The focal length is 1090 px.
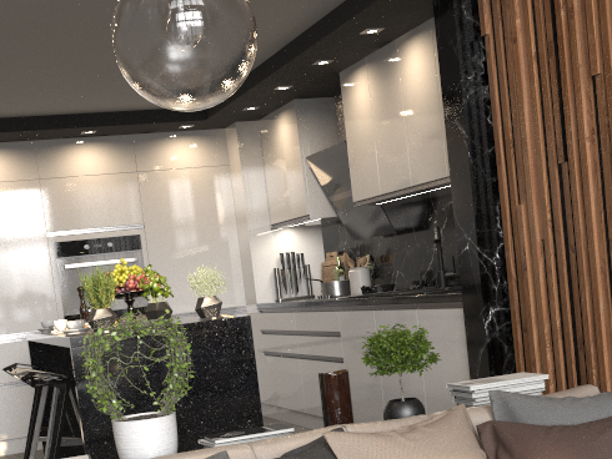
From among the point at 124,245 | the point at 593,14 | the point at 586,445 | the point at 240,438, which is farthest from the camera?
the point at 124,245

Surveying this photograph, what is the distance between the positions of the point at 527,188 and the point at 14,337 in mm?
4695

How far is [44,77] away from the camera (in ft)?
21.8

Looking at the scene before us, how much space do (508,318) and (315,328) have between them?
2.39 m

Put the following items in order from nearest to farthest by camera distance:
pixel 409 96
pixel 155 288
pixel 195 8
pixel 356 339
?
pixel 195 8 < pixel 155 288 < pixel 409 96 < pixel 356 339

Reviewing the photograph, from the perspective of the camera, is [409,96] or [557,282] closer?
[557,282]

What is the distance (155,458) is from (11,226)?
5.22m

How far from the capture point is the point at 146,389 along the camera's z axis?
529cm

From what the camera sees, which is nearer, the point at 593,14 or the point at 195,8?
the point at 195,8

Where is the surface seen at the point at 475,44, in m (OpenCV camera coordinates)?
(0.77, -0.83, 5.13)

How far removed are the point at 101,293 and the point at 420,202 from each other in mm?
2419

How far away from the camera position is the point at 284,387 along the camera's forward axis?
8.05 metres

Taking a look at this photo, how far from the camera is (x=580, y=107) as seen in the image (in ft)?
14.5

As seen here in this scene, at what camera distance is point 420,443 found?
10.8 ft

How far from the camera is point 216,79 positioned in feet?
5.88

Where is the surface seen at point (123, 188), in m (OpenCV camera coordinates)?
(-1.40, -0.30, 8.52)

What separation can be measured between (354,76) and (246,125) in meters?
1.96

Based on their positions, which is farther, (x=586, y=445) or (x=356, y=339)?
(x=356, y=339)

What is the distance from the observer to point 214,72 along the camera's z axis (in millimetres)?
1782

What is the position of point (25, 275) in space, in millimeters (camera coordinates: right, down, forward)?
(-2089, 347, 8215)

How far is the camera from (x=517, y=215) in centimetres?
490

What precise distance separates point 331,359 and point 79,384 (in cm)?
229

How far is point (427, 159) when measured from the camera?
5922 mm
